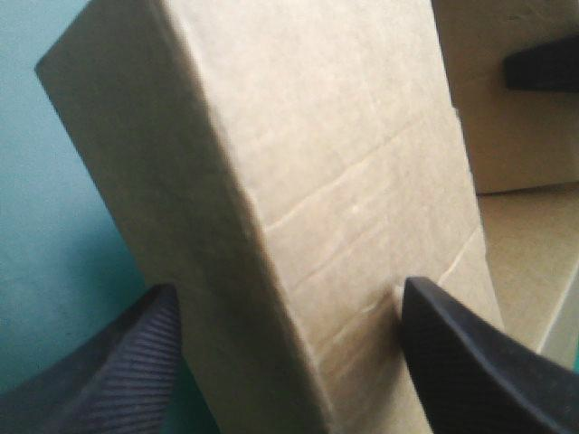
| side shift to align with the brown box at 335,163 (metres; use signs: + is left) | -0.011 |
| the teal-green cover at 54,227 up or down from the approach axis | down |
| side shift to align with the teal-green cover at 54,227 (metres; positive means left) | 0.155 |
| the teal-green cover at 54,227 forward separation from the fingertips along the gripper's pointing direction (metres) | 0.175 |
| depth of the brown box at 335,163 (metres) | 0.110 |
